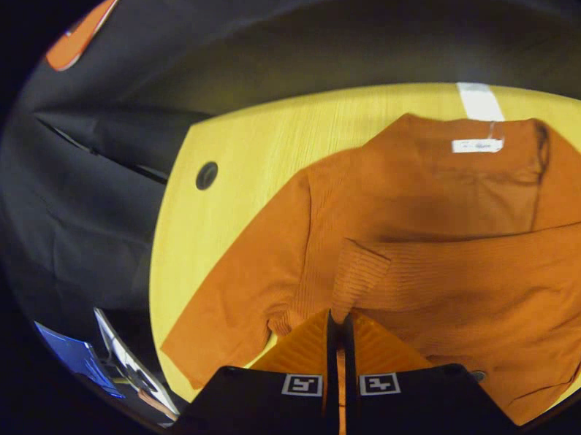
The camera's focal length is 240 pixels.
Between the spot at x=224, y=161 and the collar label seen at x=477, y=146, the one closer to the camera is the collar label seen at x=477, y=146.
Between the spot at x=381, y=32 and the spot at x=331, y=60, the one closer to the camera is the spot at x=381, y=32.
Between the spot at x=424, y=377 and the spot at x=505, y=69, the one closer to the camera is the spot at x=424, y=377.
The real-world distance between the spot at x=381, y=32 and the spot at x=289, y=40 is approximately 9 cm.
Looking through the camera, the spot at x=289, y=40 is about 17 cm away.
